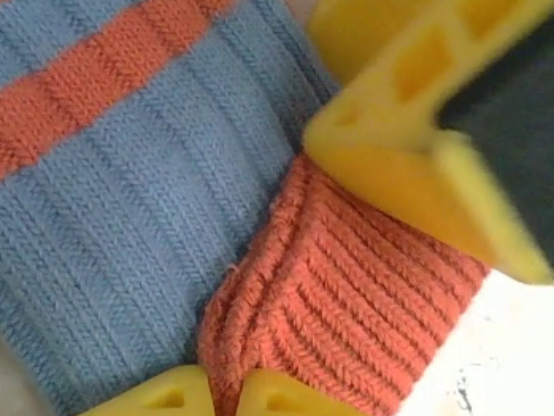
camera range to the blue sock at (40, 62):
8.5cm
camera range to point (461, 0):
8.1cm
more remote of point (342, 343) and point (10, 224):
Point (342, 343)
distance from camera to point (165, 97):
9.6cm
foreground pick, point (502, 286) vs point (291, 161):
Point (291, 161)
